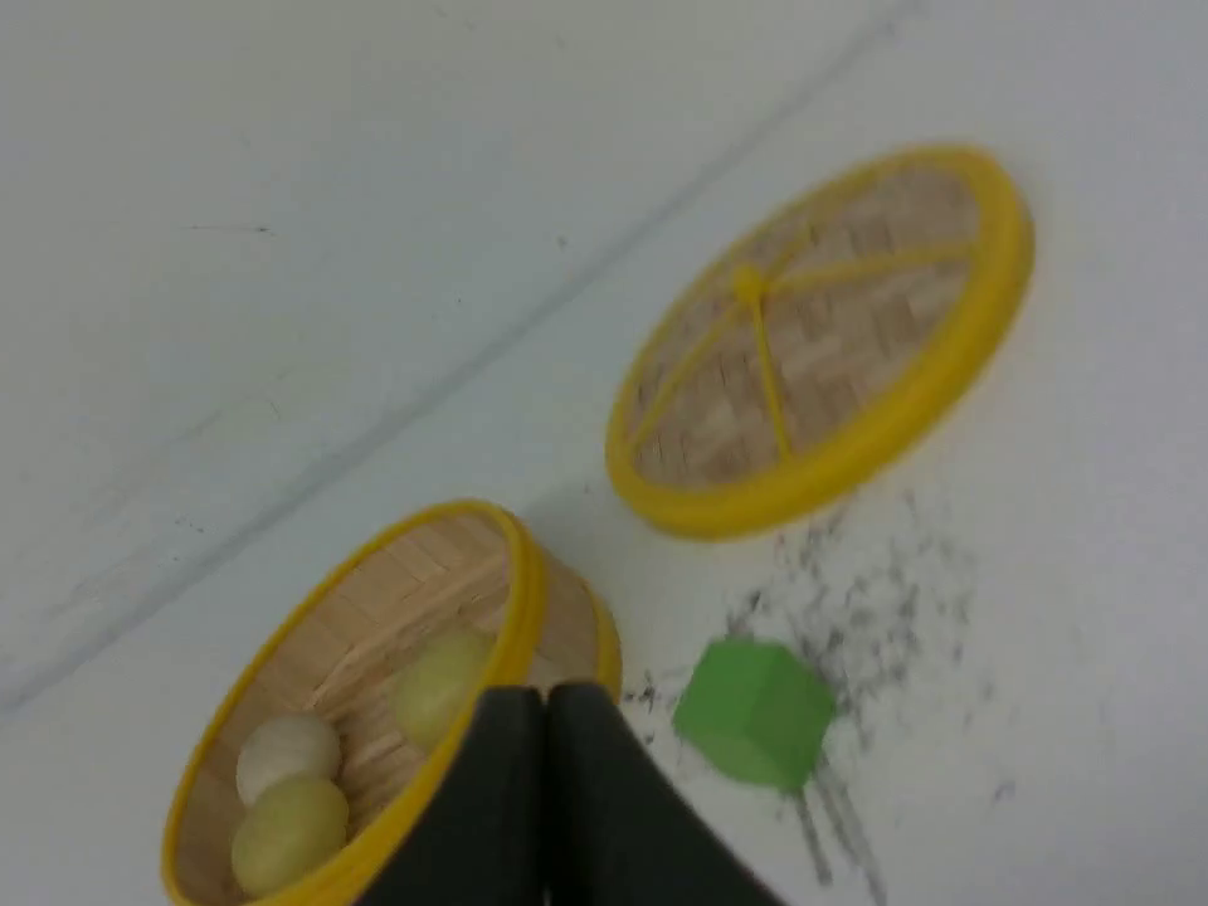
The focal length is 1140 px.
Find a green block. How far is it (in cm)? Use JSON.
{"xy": [754, 712], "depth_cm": 36.5}
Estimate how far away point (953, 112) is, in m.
0.61
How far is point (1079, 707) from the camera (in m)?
0.33
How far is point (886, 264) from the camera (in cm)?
49.0
